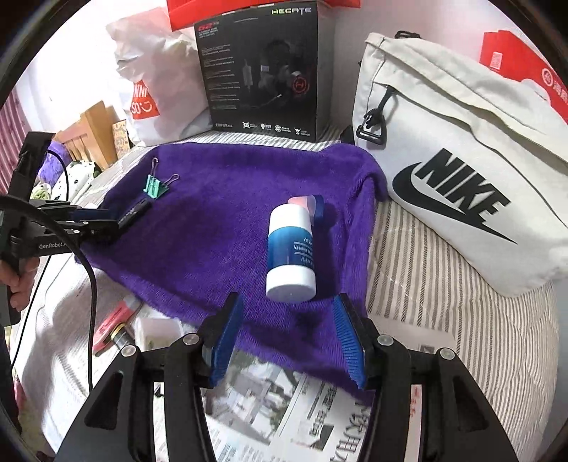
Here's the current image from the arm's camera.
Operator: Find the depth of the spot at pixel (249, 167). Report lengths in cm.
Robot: 26
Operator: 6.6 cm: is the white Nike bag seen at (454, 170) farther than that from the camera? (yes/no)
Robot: Yes.
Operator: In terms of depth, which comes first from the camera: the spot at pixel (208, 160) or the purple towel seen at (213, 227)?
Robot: purple towel seen at (213, 227)
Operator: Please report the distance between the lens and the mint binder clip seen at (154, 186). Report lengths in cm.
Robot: 25
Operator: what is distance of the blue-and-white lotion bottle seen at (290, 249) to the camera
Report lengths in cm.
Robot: 16
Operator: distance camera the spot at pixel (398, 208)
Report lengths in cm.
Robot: 23
